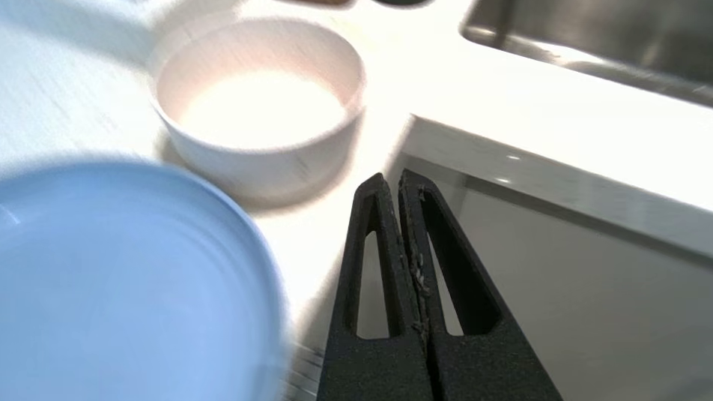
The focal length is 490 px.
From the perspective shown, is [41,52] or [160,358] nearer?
[160,358]

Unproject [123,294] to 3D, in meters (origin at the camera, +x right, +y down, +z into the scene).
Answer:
(-0.114, 0.046, 0.234)

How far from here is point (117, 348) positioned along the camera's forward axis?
8.58 inches

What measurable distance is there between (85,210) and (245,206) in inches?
3.26

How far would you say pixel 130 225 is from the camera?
256 millimetres

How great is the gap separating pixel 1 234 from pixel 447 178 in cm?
28.1

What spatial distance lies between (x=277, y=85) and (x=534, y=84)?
18.4cm

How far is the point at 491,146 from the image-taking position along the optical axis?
1.043 feet

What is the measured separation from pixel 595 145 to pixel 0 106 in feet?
1.30

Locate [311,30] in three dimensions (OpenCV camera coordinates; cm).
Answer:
(-3.0, -11.2, 32.2)

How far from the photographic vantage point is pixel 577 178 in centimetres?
30.4

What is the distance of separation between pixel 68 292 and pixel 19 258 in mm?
36

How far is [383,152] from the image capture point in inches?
12.03

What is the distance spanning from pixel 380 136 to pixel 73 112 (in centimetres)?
20.7

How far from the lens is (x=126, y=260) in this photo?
246 mm

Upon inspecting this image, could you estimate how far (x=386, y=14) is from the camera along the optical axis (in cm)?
40.7

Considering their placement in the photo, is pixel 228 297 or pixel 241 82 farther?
pixel 241 82

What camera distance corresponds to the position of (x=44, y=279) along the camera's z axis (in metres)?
0.24

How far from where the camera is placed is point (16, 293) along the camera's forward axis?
0.769 feet

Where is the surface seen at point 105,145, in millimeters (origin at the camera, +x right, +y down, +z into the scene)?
(-159, -35, 308)

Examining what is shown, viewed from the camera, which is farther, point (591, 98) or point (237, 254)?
point (591, 98)
